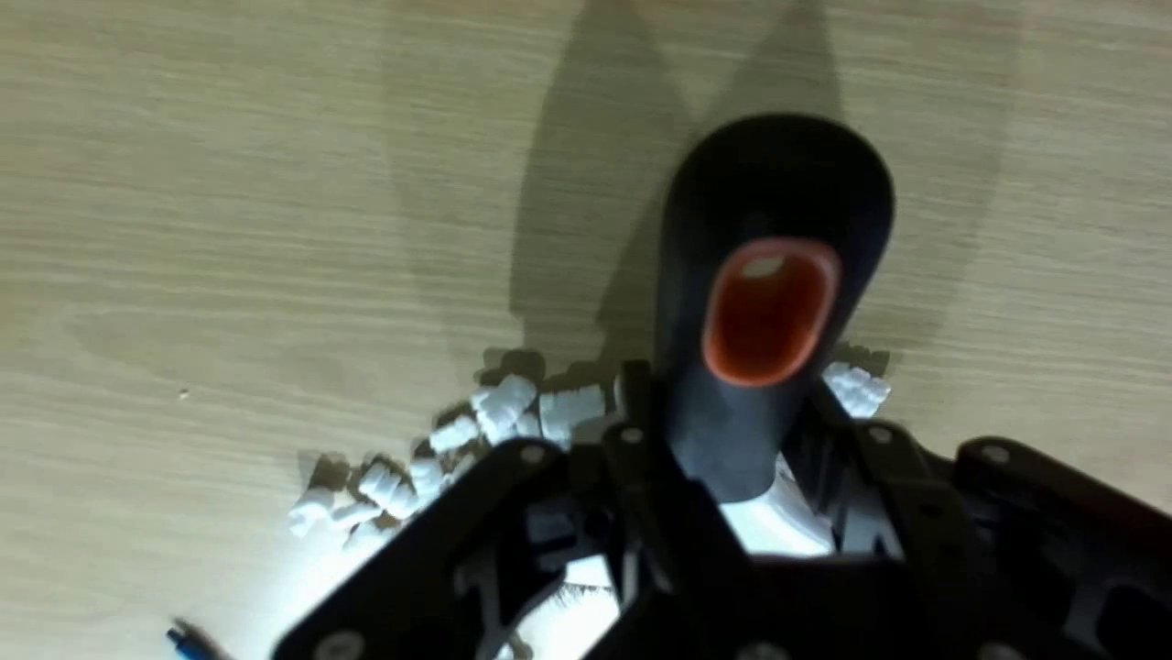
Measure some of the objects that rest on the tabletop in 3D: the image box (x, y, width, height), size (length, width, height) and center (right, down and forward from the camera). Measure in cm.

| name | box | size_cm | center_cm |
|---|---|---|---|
| small white plastic piece | [288, 487, 46, 50] | [3.5, 1.5, 1.8] | [-14.8, 9.7, 35.9] |

